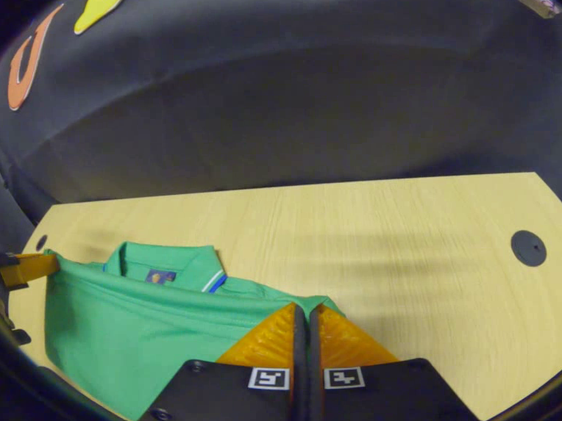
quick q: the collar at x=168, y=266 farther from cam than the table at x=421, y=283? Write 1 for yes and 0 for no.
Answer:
1
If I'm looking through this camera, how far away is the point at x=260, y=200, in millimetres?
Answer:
~290 millimetres
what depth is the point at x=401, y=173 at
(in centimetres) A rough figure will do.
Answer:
~27 centimetres
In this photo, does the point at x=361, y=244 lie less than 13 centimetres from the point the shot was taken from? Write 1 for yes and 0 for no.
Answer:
0
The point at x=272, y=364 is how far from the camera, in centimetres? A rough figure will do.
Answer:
~8 centimetres
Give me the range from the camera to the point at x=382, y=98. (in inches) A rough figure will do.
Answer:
~8 inches
